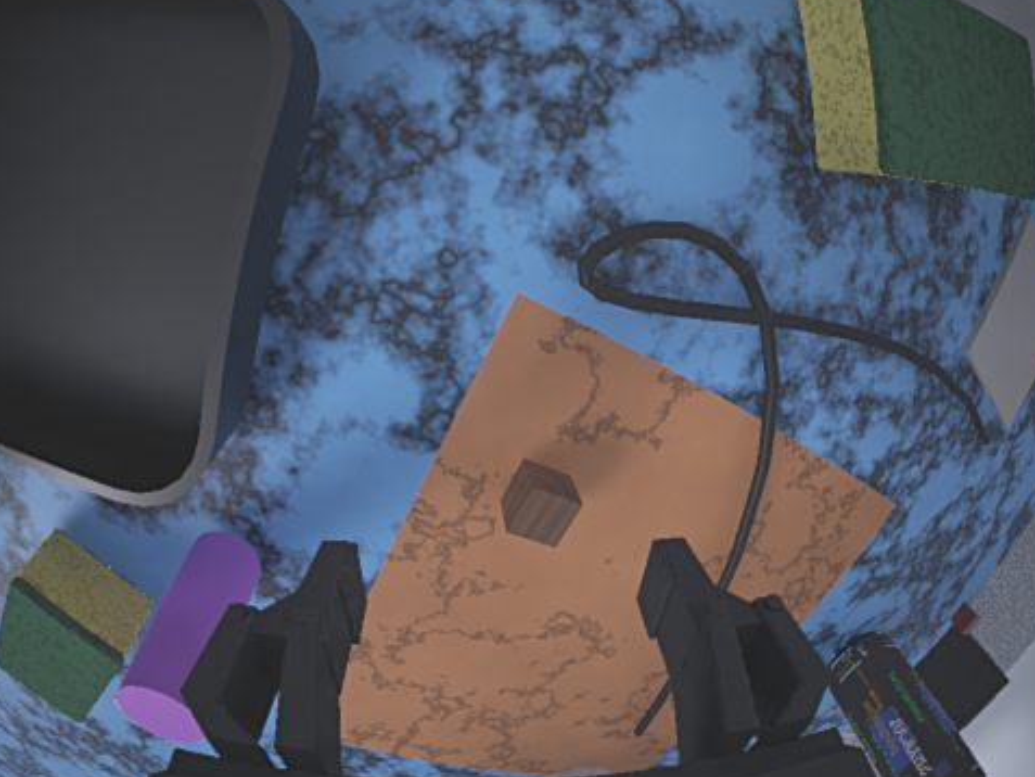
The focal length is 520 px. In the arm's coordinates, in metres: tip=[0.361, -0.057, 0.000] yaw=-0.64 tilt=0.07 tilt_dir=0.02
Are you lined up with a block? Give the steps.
Block: pixel (539, 504)
Spot straight below the gripper: (488, 476)
Offset right in the image ≈ 0.014 m
Offset up in the image ≈ 0.001 m
Image right, in the arm's axes = (cos(yaw), sin(yaw)) = (cos(-0.64), sin(-0.64)) = (0.802, -0.597)
Image up, in the arm's axes = (-sin(yaw), cos(yaw)) = (0.597, 0.802)
Move = offset right × image right + offset up × image up = 0.014 × (0.802, -0.597) + 0.001 × (0.597, 0.802) = (0.012, -0.008) m
Target = tip + move = (0.361, -0.057) + (0.012, -0.008) = (0.373, -0.065) m
Distance to move = √(0.012² + (-0.008)²) = 0.014 m
Lined up (within 0.02 m)? 0.014 < 0.02, so yes
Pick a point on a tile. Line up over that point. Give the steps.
Tile: pixel (1016, 324)
Spot straight below the gripper: (488, 476)
Offset right in the image ≈ 0.271 m
Offset up in the image ≈ 0.072 m
Image right, in the arm's axes = (cos(yaw), sin(yaw)) = (cos(-0.64), sin(-0.64)) = (0.802, -0.597)
Image up, in the arm's axes = (-sin(yaw), cos(yaw)) = (0.597, 0.802)
Move = offset right × image right + offset up × image up = 0.271 × (0.802, -0.597) + 0.072 × (0.597, 0.802) = (0.260, -0.104) m
Target = tip + move = (0.361, -0.057) + (0.260, -0.104) = (0.621, -0.161) m
Distance to move = √(0.260² + (-0.104)²) = 0.280 m
Lined up to begin with (within 0.02 m)? 0.280 ≥ 0.02, so no
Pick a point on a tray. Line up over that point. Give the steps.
Tray: pixel (77, 209)
Spot straight below the gripper: (488, 476)
Offset right in the image ≈ -0.133 m
Offset up in the image ≈ 0.099 m
Image right, in the arm's axes = (cos(yaw), sin(yaw)) = (cos(-0.64), sin(-0.64)) = (0.802, -0.597)
Image up, in the arm's axes = (-sin(yaw), cos(yaw)) = (0.597, 0.802)
Move = offset right × image right + offset up × image up = -0.133 × (0.802, -0.597) + 0.099 × (0.597, 0.802) = (-0.048, 0.159) m
Target = tip + move = (0.361, -0.057) + (-0.048, 0.159) = (0.313, 0.102) m
Distance to move = √((-0.048)² + 0.159²) = 0.166 m
Lined up to begin with (within 0.02 m)? 0.166 ≥ 0.02, so no
